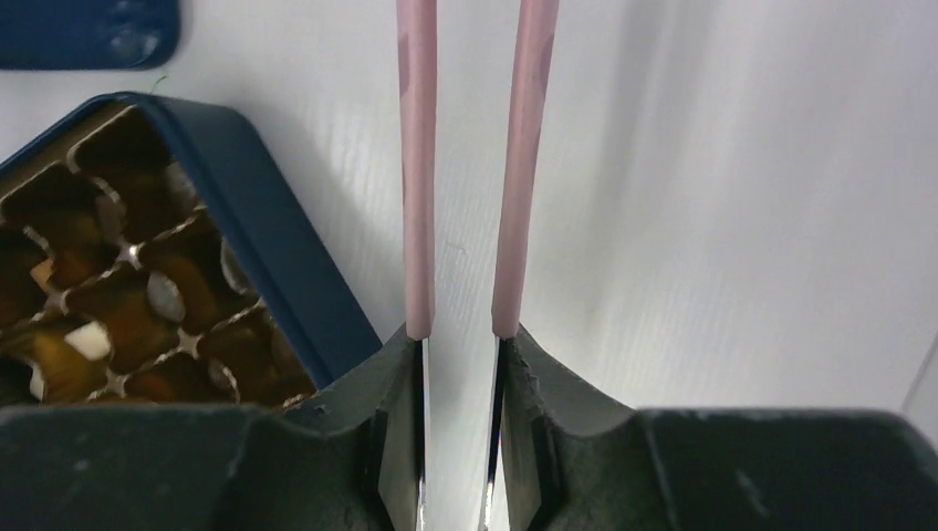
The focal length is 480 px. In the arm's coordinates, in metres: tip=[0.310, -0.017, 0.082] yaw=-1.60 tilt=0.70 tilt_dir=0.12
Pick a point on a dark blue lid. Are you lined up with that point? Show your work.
Dark blue lid: pixel (76, 33)
Going straight down, the gripper lands at: (482, 271)
Offset right in the image ≈ -0.190 m
Offset up in the image ≈ 0.108 m
Image right, in the arm's axes = (cos(yaw), sin(yaw)) = (cos(-1.60), sin(-1.60)) = (-0.029, -1.000)
Image up, in the arm's axes = (-sin(yaw), cos(yaw)) = (1.000, -0.029)
Move = offset right × image right + offset up × image up = -0.190 × (-0.029, -1.000) + 0.108 × (1.000, -0.029) = (0.114, 0.187) m
New position = tip + move = (0.310, -0.017) + (0.114, 0.187) = (0.424, 0.170) m
Distance to move = √(0.114² + 0.187²) = 0.219 m
Lined up (within 0.02 m)? 0.219 ≥ 0.02, so no
